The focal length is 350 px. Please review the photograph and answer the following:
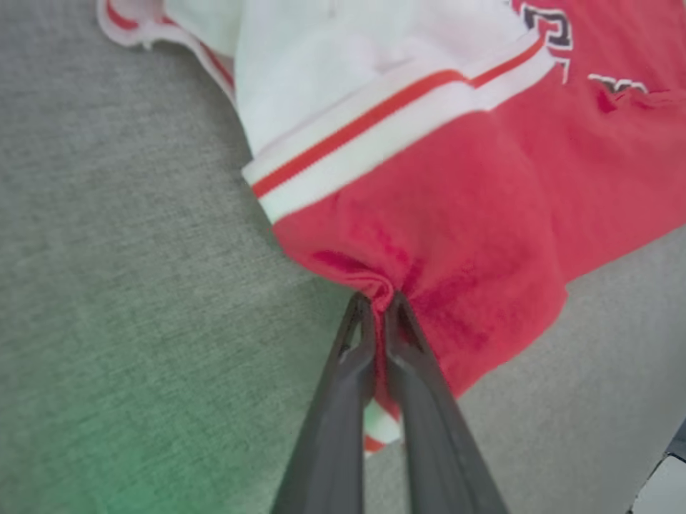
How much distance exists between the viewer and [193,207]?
4.57 inches

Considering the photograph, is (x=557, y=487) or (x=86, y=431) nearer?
(x=86, y=431)

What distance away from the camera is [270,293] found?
0.121 m

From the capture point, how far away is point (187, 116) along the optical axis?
118 mm

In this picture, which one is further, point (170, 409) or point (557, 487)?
point (557, 487)

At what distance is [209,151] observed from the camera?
11.9 centimetres

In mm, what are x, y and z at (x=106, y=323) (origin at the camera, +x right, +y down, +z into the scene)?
(-67, 19, 107)

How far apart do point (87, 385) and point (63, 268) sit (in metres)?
0.033

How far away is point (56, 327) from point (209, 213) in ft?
0.167

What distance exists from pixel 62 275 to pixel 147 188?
0.108ft

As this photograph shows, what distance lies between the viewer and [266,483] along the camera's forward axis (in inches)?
4.59

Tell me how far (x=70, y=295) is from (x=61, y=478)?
0.164 ft

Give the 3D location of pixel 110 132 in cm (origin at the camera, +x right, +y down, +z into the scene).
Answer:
(-7.0, -3.8, 11.2)

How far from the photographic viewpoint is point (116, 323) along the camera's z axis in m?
0.108

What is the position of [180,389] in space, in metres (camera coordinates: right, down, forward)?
(-0.048, 0.040, 0.111)

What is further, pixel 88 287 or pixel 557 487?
pixel 557 487

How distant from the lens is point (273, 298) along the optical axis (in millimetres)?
121

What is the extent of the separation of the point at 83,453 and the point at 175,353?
0.034 metres

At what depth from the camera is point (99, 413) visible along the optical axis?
10.5cm

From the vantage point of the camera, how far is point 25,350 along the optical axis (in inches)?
3.98

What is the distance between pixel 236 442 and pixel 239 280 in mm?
51
